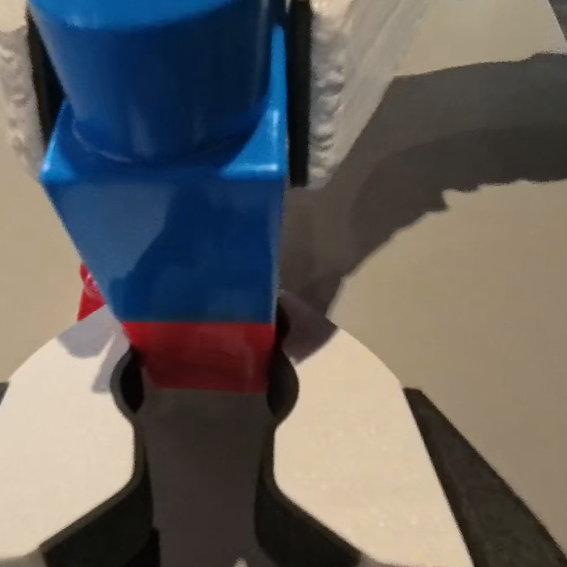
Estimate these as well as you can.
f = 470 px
Point x=164, y=299 has a depth from the camera of 3.2 inches.
Of the red block at x=199, y=358 and the blue two-stud block at x=181, y=233, the camera is closer to the blue two-stud block.
Point x=191, y=364 is at a depth of 4.1 inches.
From the viewpoint of this photo, point x=30, y=504 is 2.4 inches away.
